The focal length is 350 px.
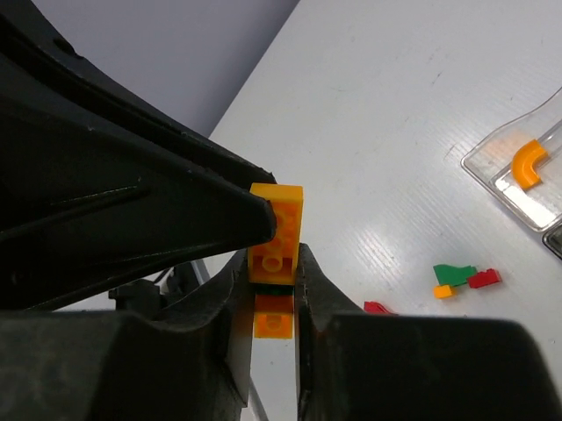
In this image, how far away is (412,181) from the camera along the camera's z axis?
0.37 m

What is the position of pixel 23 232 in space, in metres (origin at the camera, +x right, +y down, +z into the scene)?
(-0.067, 0.006, 0.087)

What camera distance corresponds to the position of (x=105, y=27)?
498 millimetres

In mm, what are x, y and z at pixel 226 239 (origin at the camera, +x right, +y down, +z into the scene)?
(-17, 9, 97)

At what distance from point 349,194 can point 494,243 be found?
165 mm

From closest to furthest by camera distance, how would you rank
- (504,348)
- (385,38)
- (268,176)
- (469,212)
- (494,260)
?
(504,348) → (268,176) → (494,260) → (469,212) → (385,38)

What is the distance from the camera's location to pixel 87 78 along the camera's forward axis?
0.321 feet

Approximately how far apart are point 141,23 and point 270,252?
0.54 metres

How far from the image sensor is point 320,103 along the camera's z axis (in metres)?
0.48

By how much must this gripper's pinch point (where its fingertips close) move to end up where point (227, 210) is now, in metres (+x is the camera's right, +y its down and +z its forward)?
(-0.011, -0.018, -0.056)

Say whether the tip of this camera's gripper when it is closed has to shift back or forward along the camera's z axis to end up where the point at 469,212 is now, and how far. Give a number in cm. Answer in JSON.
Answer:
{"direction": "forward", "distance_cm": 17.7}

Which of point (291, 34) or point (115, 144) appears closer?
point (115, 144)

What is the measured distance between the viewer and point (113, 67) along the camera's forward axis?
53.8 centimetres

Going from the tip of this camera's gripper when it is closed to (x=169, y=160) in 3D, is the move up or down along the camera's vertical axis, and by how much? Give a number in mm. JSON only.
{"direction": "up", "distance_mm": 31}

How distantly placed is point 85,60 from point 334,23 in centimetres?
46.1

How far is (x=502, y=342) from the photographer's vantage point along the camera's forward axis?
1.26 inches

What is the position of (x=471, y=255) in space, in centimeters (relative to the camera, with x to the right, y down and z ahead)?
(17.0, 4.4, 31.8)

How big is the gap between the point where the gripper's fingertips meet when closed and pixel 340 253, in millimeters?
274

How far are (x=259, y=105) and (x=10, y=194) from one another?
50.8 cm

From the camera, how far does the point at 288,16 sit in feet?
1.98

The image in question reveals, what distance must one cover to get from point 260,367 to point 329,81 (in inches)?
15.86

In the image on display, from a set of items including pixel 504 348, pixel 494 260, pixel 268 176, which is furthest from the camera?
pixel 494 260

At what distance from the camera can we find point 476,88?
13.49 inches

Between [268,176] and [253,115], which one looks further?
[253,115]

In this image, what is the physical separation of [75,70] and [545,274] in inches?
13.37

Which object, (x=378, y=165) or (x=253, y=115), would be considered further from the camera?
(x=253, y=115)

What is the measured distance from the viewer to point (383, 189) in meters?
0.39
